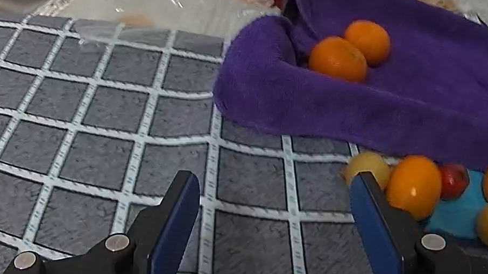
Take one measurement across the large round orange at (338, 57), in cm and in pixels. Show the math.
Actual size ≈ 3.9 cm
Edge pixels: (311, 50), (367, 65)
Size in pixels = √((367 − 311)² + (65 − 50)²) = 58 px
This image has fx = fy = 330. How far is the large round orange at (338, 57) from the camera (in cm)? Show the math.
Distance from the camera = focal length × actual size / size in pixels = 330 × 3.9 / 58 = 22.2 cm
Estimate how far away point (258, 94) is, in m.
0.185
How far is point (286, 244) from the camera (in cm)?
14.1
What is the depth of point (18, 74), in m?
0.178
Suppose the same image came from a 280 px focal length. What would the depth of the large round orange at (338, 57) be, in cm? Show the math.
Distance from the camera = focal length × actual size / size in pixels = 280 × 3.9 / 58 = 18.8 cm
